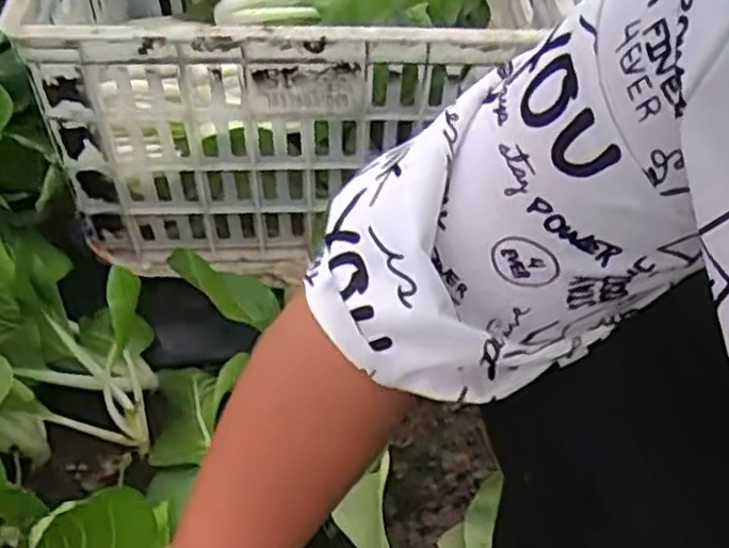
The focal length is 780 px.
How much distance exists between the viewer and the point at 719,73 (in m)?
0.189

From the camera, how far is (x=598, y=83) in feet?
0.755

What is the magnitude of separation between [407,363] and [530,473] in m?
0.107

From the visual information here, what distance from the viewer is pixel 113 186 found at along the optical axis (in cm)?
81.6

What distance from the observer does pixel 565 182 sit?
248 millimetres

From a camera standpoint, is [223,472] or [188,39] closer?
[223,472]

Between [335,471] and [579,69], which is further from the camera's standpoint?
[335,471]

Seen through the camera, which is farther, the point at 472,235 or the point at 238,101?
the point at 238,101

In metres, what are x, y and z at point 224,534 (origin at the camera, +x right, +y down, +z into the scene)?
(-0.061, 0.114, 0.350)

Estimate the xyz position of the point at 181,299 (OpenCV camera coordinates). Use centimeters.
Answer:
(-19.7, 2.7, 85.2)

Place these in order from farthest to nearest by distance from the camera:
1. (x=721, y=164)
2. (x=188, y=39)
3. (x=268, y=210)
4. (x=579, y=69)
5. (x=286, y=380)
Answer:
(x=268, y=210) → (x=188, y=39) → (x=286, y=380) → (x=579, y=69) → (x=721, y=164)

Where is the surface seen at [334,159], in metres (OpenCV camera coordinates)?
(-0.031, -0.116, 0.788)

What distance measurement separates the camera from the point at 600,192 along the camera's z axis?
0.245m

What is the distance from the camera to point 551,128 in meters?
0.246

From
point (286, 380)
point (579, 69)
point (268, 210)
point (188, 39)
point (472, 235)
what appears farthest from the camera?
point (268, 210)

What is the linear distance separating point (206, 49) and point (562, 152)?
50.3 cm

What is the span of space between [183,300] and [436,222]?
0.611 meters

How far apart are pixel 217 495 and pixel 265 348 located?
0.222ft

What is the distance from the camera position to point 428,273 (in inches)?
10.87

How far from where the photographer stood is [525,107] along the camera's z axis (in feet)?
0.848

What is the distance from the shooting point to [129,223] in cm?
86.1

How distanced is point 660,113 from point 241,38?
0.518m
